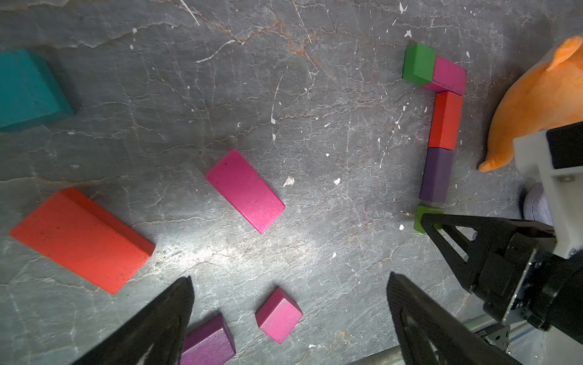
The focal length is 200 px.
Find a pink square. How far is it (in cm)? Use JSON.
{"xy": [280, 315], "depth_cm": 17.5}
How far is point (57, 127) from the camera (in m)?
0.12
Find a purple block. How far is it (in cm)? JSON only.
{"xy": [436, 175], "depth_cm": 23.8}
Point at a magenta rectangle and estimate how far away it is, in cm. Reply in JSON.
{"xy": [245, 191], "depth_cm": 15.2}
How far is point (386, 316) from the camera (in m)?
0.25
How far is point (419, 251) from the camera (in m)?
0.26
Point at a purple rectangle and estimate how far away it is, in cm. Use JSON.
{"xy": [208, 342], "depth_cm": 15.3}
